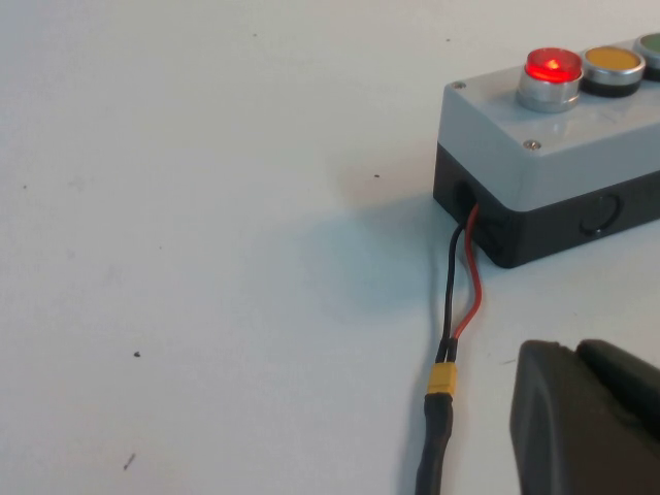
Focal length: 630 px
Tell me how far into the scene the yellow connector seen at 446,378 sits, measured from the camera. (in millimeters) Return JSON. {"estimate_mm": 245}
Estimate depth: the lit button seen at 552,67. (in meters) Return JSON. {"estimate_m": 0.273}
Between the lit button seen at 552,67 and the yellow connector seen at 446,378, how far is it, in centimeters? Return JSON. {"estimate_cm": 14.2}
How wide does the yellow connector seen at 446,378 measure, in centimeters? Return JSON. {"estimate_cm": 1.0}
